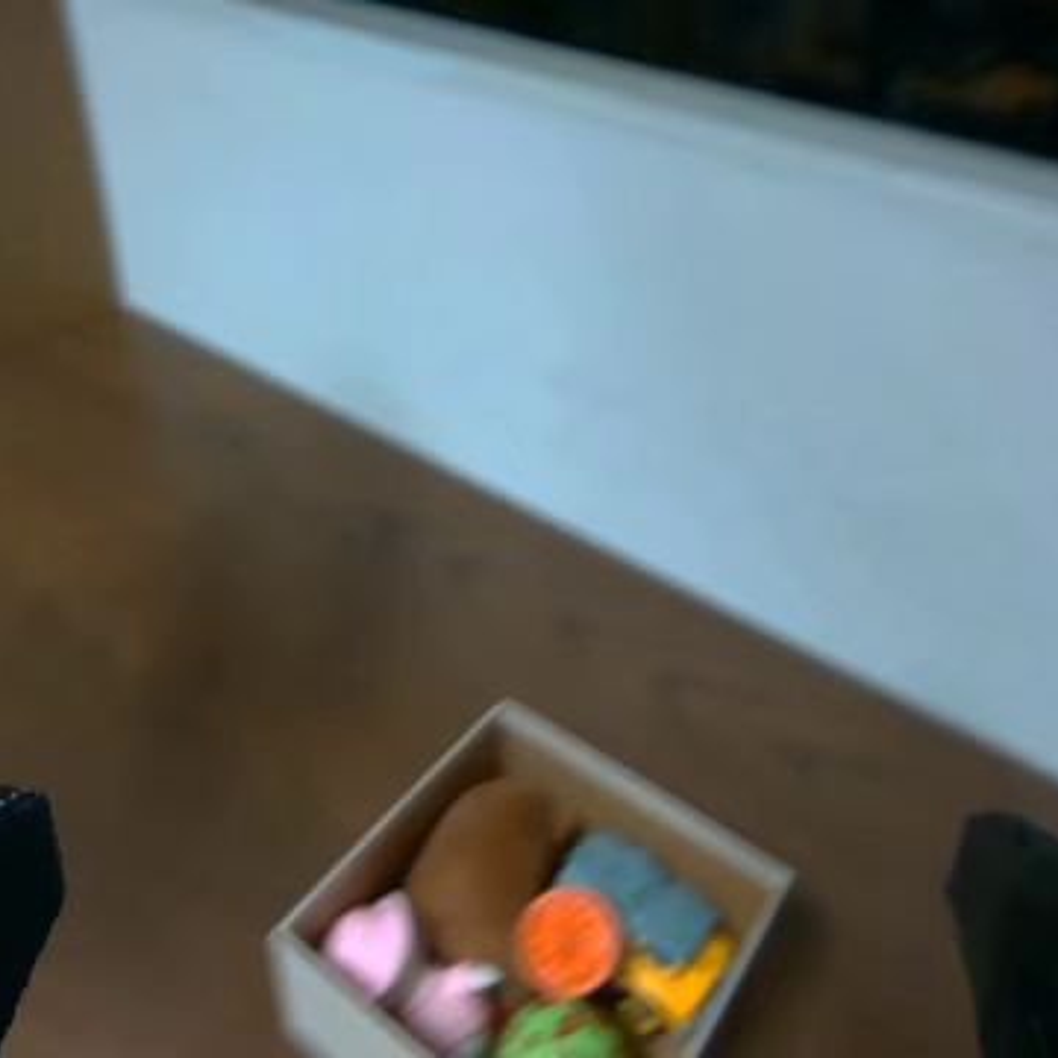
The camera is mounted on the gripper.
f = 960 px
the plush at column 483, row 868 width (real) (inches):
2.5
